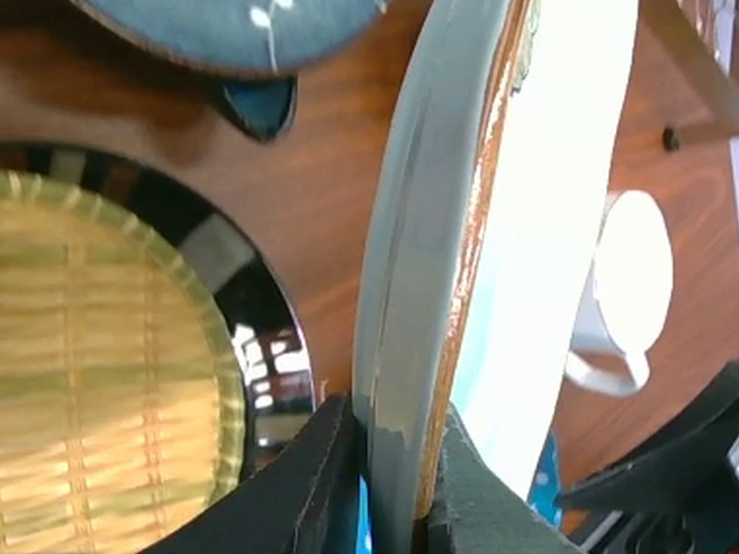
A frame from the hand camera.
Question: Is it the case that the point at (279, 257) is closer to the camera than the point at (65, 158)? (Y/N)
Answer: N.

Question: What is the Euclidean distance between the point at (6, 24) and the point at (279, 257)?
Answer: 0.146 metres.

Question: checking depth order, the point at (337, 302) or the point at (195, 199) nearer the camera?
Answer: The point at (195, 199).

